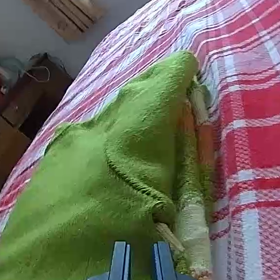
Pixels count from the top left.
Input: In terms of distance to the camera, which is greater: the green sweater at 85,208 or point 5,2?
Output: Point 5,2 is farther.
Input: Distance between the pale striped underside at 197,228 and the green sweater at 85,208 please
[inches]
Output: 2.5 inches or so.
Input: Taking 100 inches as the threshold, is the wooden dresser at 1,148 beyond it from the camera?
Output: No
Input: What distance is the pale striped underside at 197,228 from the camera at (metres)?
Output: Roughly 0.137 metres.
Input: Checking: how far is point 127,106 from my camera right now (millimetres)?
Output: I'd estimate 232 millimetres.
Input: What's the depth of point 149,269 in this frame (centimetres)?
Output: 12.2 centimetres.
